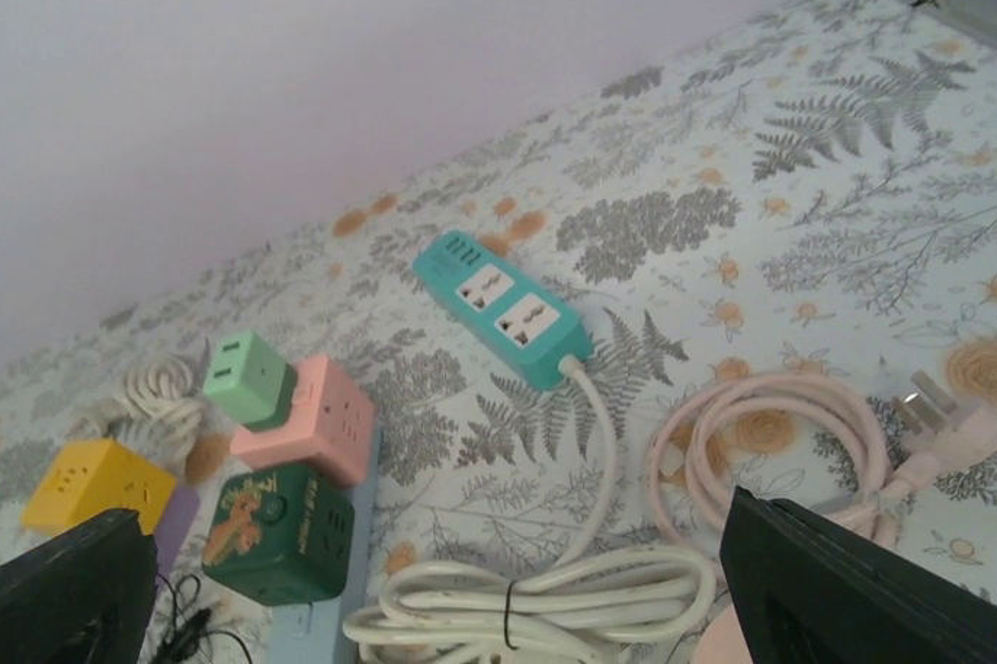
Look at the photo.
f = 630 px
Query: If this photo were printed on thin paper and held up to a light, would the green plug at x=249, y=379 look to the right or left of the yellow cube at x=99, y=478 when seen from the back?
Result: left
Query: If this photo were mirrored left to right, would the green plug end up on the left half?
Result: no
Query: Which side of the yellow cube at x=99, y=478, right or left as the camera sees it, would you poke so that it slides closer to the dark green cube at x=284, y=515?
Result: left
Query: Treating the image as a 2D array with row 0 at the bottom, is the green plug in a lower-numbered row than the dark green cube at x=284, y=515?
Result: no
